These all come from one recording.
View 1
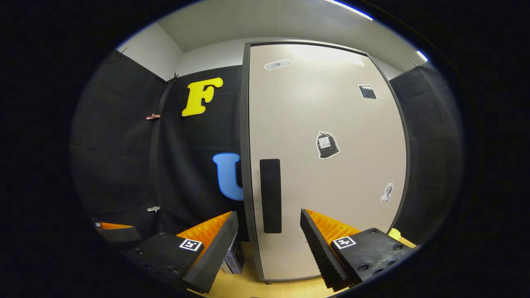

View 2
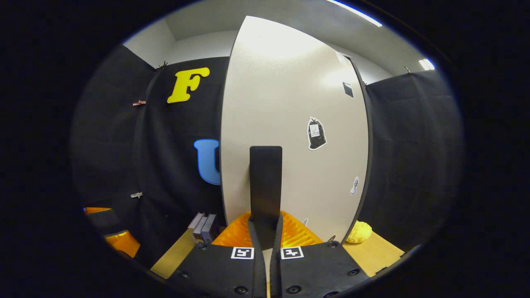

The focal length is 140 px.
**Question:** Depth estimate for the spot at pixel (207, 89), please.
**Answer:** 27.4 in

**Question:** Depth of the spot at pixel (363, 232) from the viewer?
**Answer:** 16.4 in

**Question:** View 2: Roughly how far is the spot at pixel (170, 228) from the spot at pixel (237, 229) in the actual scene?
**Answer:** 41.0 in

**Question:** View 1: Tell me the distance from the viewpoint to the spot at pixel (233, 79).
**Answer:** 29.9 in

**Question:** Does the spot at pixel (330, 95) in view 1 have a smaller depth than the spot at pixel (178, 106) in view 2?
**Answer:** yes

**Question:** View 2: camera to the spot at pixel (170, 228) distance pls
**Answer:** 24.7 in

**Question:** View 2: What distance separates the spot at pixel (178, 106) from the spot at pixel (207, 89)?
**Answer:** 8.8 in

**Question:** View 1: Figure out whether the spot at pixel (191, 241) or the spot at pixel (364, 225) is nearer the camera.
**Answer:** the spot at pixel (191, 241)

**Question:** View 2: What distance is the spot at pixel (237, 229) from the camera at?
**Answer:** 3.8 in

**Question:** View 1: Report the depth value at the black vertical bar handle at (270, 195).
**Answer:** 8.0 in

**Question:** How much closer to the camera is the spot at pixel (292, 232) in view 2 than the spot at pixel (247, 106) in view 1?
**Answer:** 5.5 in

